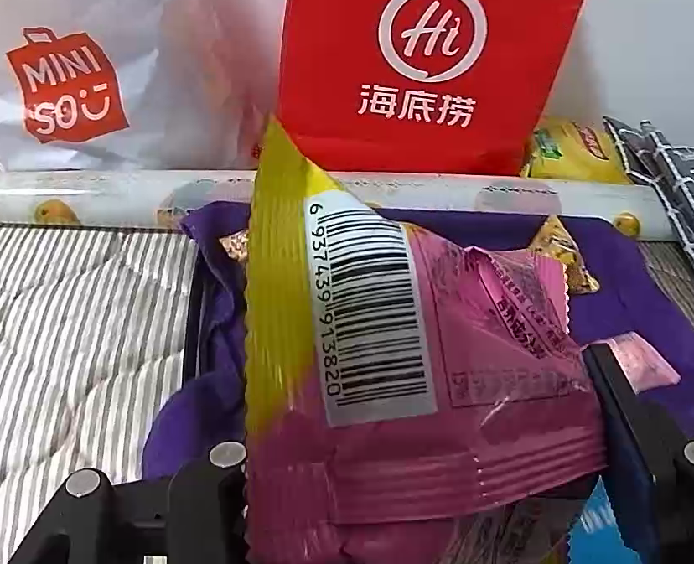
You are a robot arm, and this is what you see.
I need the depth offset of the point at x=170, y=23 relative to the point at x=443, y=386, please. Measure in cm.
24 centimeters
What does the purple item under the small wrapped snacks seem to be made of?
Soft fabric
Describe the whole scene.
A gripper with black fingers holds a pink and yellow snack packet close to the camera, with its barcode showing. Behind it, a purple cloth with a few small wrapped items lies on a striped, quilted surface. At the back are a white bag, a red bag with white lettering, and a yellow packet.
Guess how far the point at x=369, y=67 is from the lens. Measure in cm.
37 centimeters
How far does the pink packet seen at x=422, y=395 lie from the point of view of this shot? Measure in cm.
7 centimeters
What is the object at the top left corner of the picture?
A white Miniso bag
